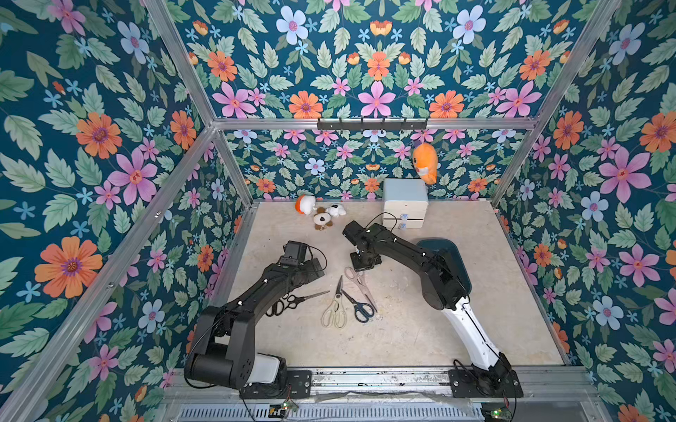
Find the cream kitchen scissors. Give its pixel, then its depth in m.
(336, 315), 0.878 m
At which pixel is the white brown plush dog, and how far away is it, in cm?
(322, 219), 111.3 cm
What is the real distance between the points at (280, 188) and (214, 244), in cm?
37.6
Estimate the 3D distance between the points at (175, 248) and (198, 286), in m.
0.182
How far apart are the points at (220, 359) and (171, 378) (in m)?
0.521
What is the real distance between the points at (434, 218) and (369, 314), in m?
0.534
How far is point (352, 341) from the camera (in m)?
0.832
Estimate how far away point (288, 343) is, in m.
0.829
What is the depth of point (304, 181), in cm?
118.3
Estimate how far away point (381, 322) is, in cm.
87.4
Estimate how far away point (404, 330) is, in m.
0.855
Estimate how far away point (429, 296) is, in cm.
62.9
